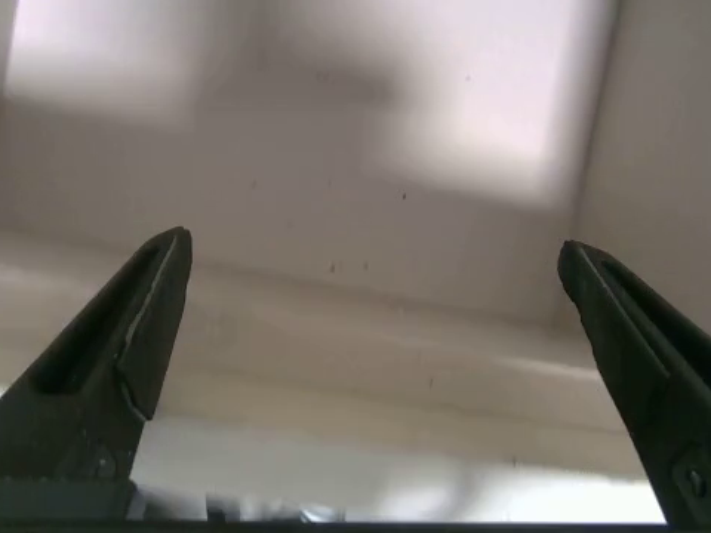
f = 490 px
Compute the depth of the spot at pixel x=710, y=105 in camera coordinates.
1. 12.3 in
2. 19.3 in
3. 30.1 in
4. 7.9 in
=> 4.
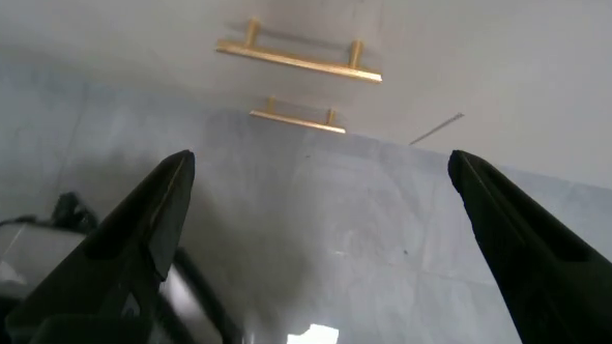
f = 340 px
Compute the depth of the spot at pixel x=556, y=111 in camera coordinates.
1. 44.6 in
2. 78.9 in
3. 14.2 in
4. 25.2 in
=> 3.
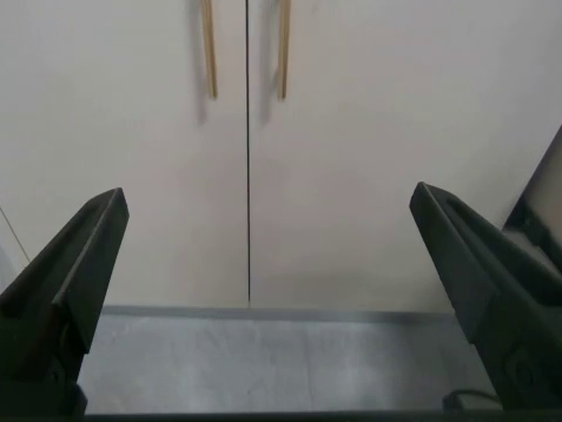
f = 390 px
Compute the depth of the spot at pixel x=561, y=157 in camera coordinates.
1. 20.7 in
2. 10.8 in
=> 1.
